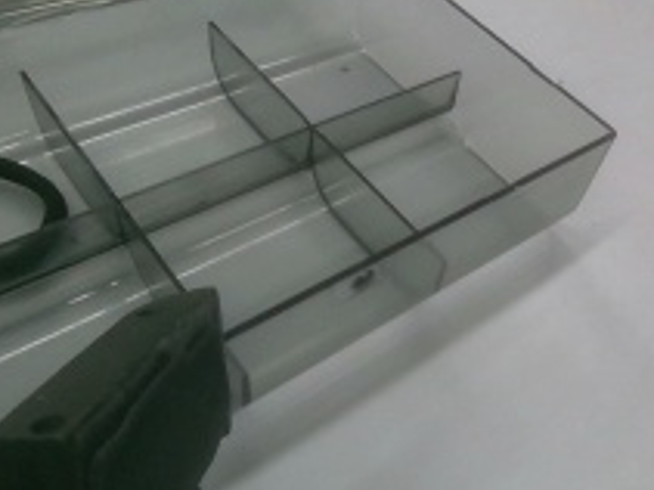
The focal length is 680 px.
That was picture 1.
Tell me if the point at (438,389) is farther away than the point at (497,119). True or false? false
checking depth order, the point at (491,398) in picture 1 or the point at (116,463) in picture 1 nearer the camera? the point at (116,463) in picture 1
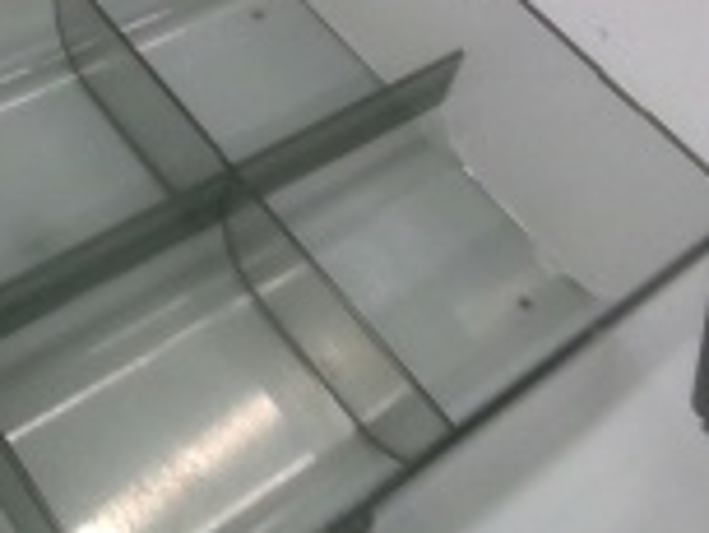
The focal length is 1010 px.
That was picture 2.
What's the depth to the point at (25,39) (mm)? 201 mm
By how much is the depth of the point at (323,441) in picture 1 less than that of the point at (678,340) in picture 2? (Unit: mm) 50 mm
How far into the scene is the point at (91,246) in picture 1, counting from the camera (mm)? 187 mm
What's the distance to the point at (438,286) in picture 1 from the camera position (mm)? 186 mm
